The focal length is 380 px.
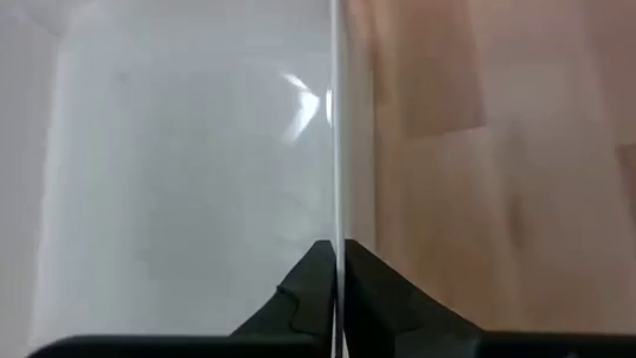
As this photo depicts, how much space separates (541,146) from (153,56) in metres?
0.21

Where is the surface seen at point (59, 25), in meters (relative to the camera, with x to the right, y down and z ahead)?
(-0.167, -0.099, 0.244)

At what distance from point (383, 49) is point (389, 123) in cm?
4.1

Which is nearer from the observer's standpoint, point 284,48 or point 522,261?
point 522,261

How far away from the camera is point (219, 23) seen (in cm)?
22.0

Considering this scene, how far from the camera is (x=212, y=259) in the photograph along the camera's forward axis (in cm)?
20.1

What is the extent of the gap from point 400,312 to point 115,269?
0.661 ft

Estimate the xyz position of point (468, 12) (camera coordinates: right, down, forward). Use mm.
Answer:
(74, -81, 193)

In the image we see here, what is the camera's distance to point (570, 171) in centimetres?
16.7

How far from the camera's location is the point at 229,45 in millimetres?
217

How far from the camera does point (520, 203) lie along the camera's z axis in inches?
6.81

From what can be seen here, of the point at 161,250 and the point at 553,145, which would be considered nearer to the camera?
the point at 553,145

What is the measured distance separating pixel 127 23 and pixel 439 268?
0.23 m

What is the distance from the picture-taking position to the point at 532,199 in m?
0.17

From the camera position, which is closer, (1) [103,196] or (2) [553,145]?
(2) [553,145]

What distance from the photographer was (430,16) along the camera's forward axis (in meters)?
0.20

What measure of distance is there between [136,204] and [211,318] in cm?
7.9

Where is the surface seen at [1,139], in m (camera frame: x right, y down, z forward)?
(-0.193, -0.024, 0.226)

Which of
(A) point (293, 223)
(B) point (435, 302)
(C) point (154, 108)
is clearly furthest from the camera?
(C) point (154, 108)

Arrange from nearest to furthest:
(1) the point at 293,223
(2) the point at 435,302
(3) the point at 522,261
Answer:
1. (2) the point at 435,302
2. (3) the point at 522,261
3. (1) the point at 293,223

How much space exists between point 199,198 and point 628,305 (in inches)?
7.88

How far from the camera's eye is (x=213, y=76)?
0.22 metres

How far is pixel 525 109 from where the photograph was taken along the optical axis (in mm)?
177
